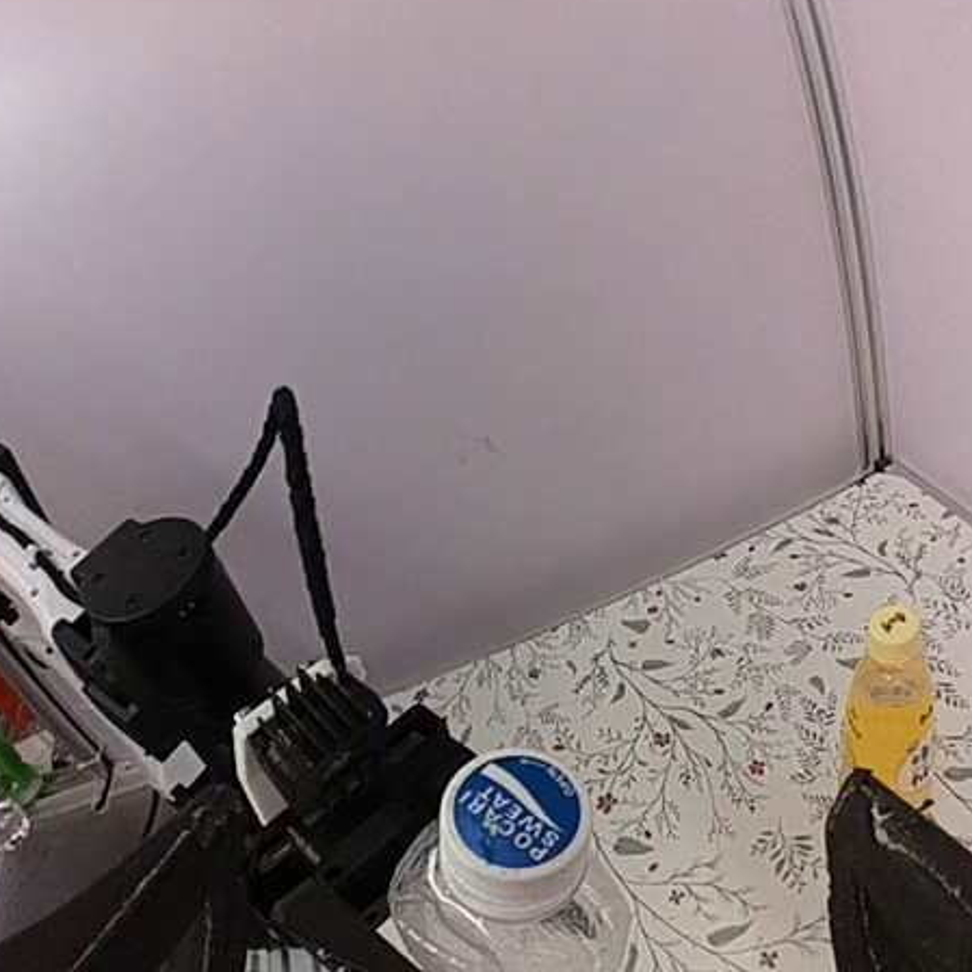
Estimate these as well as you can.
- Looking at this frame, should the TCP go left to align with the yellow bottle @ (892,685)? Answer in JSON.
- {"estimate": false}
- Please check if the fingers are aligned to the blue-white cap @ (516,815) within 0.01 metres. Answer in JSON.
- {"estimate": false}
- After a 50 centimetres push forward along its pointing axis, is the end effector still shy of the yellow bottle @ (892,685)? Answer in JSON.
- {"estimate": false}
